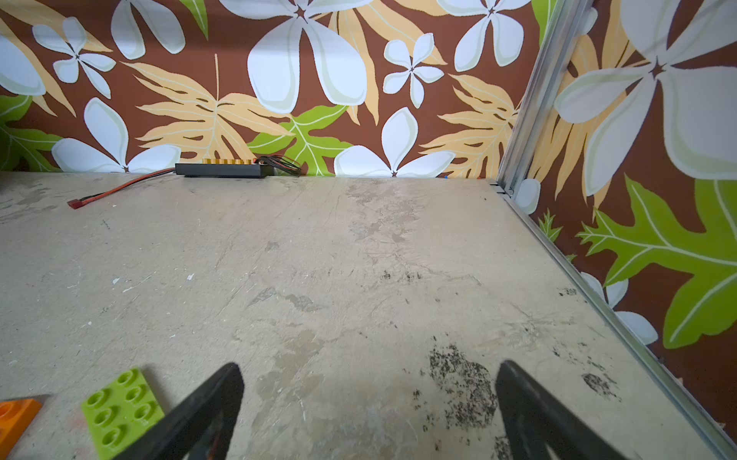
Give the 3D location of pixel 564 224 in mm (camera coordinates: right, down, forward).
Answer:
(302, -7, 395)

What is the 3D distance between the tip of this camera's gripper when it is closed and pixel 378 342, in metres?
0.134

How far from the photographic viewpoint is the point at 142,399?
17.2cm

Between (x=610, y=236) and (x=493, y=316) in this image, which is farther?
(x=610, y=236)

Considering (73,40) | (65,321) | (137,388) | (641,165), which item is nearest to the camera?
(137,388)

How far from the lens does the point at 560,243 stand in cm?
40.4

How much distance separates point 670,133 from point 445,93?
10.81 inches

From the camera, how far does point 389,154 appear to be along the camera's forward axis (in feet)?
1.596

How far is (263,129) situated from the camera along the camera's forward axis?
0.453 meters

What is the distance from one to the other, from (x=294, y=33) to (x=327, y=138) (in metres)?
0.148

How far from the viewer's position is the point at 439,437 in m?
0.172

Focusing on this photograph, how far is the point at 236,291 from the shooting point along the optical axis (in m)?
0.258

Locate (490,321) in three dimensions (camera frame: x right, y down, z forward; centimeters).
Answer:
(11.6, 8.1, 24.2)

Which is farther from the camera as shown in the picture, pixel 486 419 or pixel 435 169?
pixel 435 169

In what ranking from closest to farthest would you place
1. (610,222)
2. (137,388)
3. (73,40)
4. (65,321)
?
(137,388), (65,321), (610,222), (73,40)

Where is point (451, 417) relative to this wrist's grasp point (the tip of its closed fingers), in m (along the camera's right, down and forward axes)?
(0.059, 0.073, 0.086)

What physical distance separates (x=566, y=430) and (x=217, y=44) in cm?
51.7

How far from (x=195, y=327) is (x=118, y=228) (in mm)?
209

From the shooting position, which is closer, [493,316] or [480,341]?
[480,341]

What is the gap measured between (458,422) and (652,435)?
132mm

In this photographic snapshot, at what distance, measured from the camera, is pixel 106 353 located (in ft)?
0.674

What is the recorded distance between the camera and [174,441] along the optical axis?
6.4 cm

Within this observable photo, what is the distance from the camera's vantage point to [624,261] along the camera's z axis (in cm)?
30.3

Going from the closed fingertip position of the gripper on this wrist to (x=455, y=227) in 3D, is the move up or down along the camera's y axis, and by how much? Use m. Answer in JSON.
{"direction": "up", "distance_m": 0.052}

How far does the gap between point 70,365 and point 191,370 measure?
9.2 cm

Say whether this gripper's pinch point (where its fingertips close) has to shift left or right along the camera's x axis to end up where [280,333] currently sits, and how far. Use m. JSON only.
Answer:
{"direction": "left", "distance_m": 0.076}

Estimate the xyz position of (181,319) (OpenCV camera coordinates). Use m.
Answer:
(-0.166, 0.076, 0.231)
